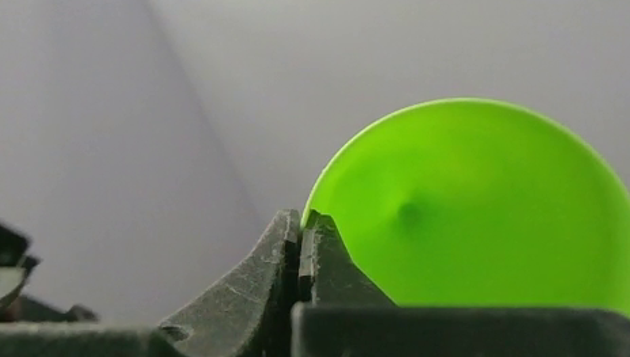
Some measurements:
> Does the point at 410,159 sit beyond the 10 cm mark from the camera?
Yes.
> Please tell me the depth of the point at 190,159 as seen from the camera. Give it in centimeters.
I'd say 103.8 cm.
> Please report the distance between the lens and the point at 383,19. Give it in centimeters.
It's 74.2 cm away.
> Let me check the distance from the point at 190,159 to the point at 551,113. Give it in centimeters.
They're about 62.0 cm apart.
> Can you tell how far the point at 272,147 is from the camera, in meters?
Its depth is about 0.998 m.
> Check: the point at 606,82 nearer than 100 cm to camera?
Yes.
